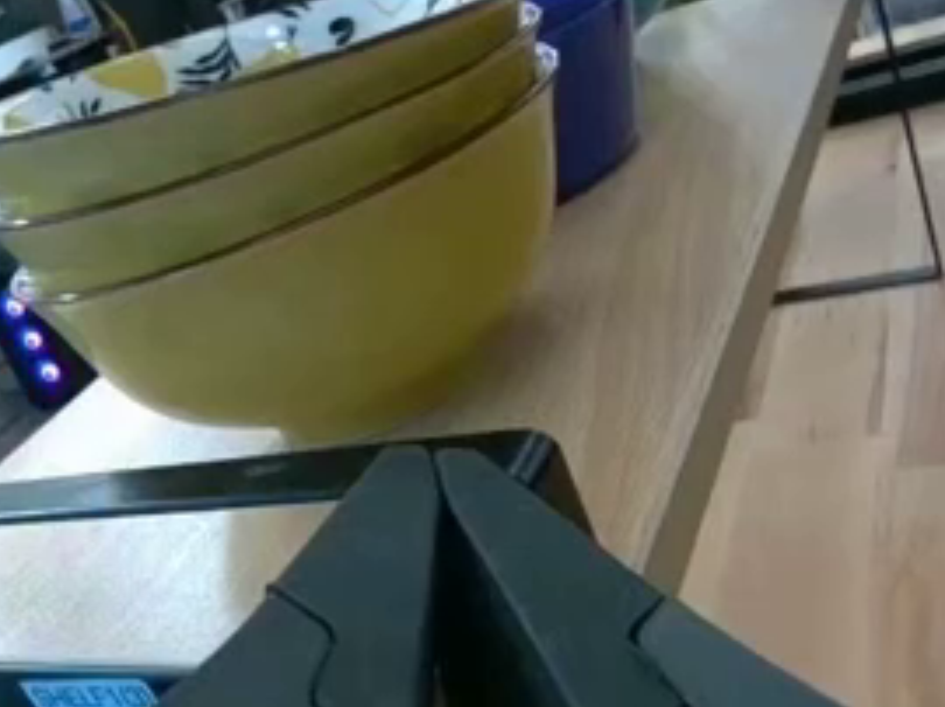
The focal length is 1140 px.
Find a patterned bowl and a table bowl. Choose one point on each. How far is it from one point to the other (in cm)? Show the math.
Patterned bowl: at (215, 96), depth ≈ 18.0 cm
Table bowl: at (309, 337), depth ≈ 20.4 cm
Difference across the image ≈ 4.1 cm
Depth difference = 20.4 - 18.0 = 2.4 cm
Straight-line distance = √(difference across the image² + depth difference²) = √(4.1² + 2.4²) = 4.8 cm
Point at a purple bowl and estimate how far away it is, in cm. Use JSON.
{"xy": [596, 82], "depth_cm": 31.6}
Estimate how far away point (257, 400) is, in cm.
21.6
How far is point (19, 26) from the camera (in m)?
4.271
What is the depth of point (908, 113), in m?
0.673
